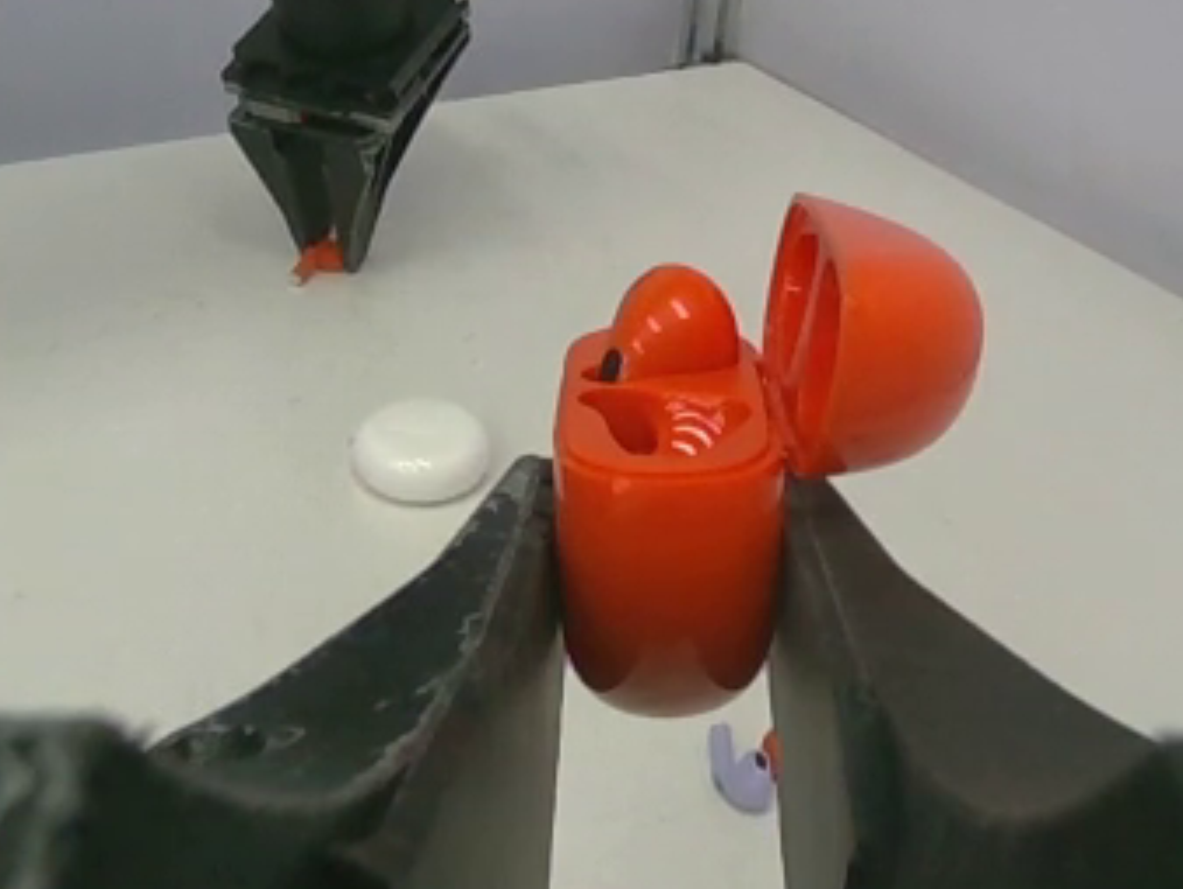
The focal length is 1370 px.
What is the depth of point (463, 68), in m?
0.91
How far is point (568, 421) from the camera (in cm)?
12.4
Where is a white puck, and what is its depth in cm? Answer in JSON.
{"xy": [418, 449], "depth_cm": 48.6}
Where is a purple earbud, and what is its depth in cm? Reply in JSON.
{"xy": [743, 775], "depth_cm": 39.0}
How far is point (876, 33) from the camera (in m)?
0.88
